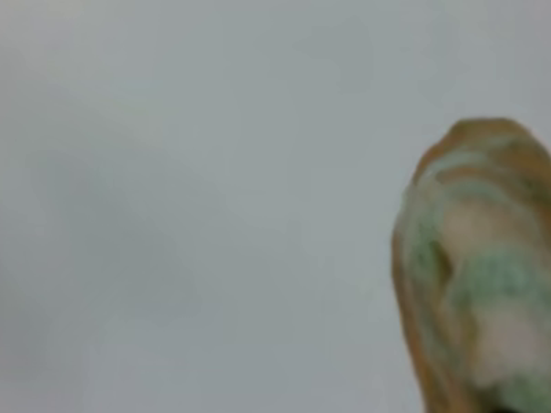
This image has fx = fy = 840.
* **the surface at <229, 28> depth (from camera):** 330 mm
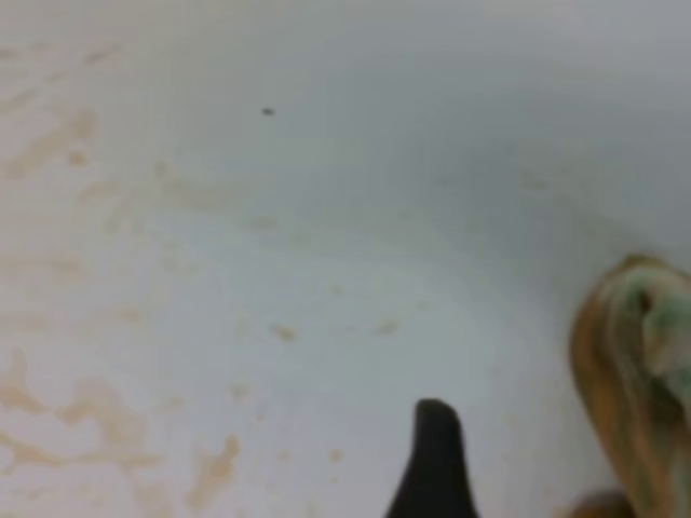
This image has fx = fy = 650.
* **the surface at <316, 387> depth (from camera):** 227 mm
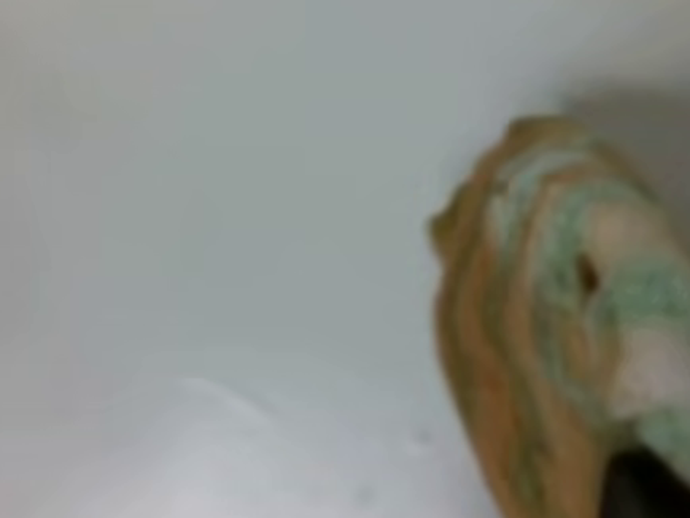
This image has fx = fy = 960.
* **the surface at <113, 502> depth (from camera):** 254 mm
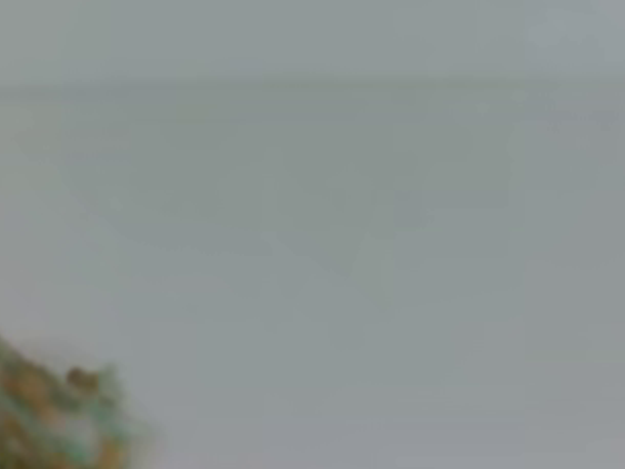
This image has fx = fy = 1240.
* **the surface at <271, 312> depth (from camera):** 467 mm
